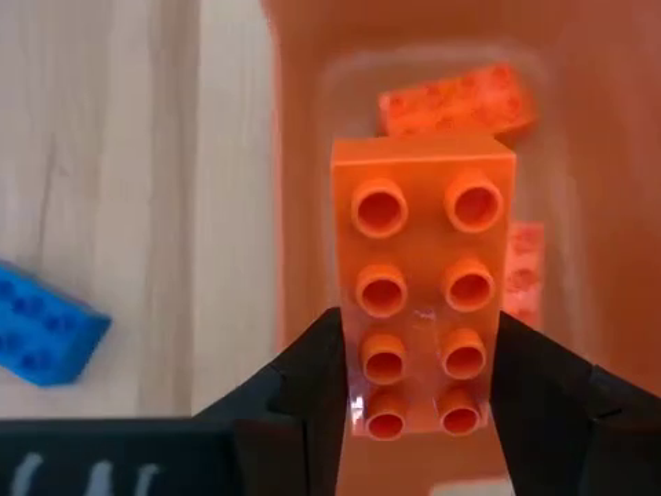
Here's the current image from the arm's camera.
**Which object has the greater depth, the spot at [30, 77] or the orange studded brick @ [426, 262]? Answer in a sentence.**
The spot at [30, 77] is more distant.

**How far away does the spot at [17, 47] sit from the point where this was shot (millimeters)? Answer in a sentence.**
The depth is 242 millimeters.

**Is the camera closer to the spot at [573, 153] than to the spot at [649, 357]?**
No

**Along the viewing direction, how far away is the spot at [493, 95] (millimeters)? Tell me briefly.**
Roughly 186 millimeters from the viewpoint.

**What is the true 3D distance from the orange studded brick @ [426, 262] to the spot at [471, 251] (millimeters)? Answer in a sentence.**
The distance is about 8 millimeters.

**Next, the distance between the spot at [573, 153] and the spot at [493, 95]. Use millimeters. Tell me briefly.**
Straight line: 47 millimeters.

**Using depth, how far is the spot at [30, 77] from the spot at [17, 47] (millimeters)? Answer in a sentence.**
I'd say 20 millimeters.

